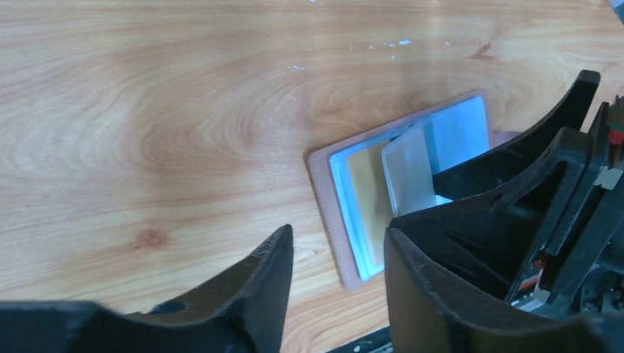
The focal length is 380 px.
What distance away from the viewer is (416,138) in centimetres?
25.4

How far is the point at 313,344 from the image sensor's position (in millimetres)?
264

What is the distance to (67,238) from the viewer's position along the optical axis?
0.192 meters

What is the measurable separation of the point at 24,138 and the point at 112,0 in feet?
0.243

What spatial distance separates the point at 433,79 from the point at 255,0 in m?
0.133

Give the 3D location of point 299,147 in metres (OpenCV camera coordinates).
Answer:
(-0.007, -0.018, 0.234)

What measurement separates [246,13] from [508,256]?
0.186m

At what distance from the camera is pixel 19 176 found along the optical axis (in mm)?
181

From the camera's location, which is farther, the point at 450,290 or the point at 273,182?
the point at 273,182

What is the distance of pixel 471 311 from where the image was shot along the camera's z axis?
69mm

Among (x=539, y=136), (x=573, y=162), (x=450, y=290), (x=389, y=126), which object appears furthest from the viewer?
(x=389, y=126)

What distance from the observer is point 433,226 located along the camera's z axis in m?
0.203

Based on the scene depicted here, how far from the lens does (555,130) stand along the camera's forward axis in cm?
20.1

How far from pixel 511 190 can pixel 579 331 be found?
145mm

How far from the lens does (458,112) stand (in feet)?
0.887

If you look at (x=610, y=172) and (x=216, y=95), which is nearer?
(x=610, y=172)

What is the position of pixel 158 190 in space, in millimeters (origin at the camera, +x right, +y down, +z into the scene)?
(-80, 8, 206)

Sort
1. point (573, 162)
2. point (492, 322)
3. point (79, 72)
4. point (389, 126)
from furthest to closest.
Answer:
point (389, 126)
point (79, 72)
point (573, 162)
point (492, 322)

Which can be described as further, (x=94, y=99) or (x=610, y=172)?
(x=94, y=99)

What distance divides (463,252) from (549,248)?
4.7 centimetres

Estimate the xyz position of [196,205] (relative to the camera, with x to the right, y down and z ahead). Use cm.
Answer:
(-6.4, 1.6, 21.5)

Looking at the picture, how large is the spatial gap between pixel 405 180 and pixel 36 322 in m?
0.230

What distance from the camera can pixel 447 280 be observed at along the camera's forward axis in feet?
0.294
